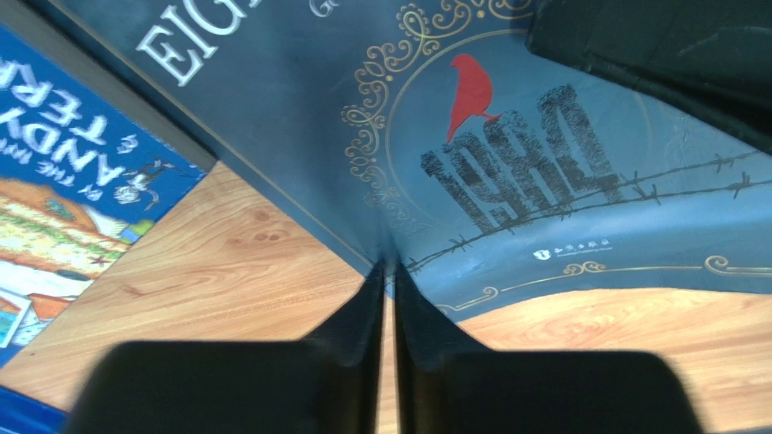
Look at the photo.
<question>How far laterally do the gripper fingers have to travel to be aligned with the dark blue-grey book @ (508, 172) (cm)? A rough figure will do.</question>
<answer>4 centimetres right.</answer>
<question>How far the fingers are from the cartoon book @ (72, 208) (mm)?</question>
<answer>Around 105 millimetres.</answer>
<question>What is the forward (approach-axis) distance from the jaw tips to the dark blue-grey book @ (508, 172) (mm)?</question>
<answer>Around 22 millimetres.</answer>
